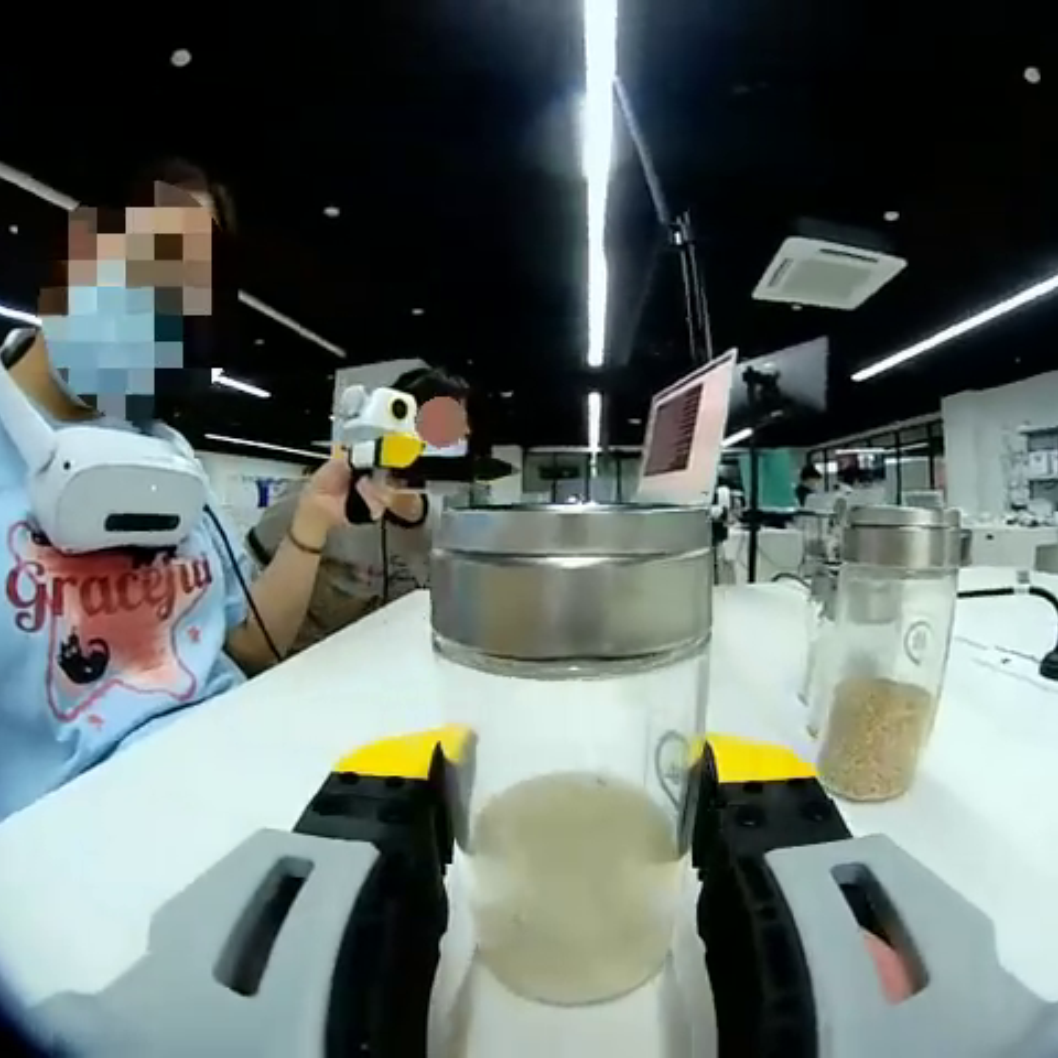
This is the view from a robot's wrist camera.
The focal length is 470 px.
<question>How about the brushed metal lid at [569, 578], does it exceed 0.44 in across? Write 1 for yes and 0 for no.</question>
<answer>1</answer>
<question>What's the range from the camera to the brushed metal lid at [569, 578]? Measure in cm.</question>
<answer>About 7.0 cm from the camera.</answer>
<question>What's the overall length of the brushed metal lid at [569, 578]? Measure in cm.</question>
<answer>It measures roughly 5.0 cm.</answer>
